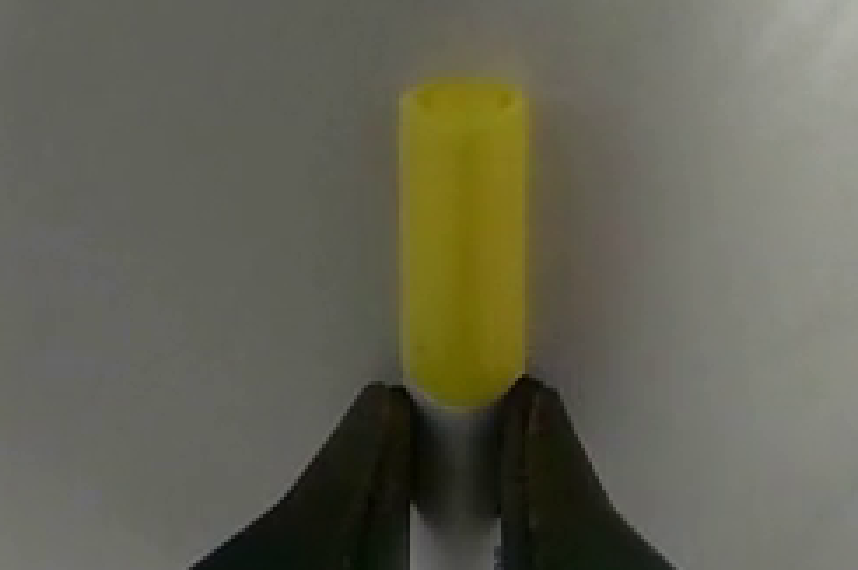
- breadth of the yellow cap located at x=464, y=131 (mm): 12
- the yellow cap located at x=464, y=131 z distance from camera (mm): 126
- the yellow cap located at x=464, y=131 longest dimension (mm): 32
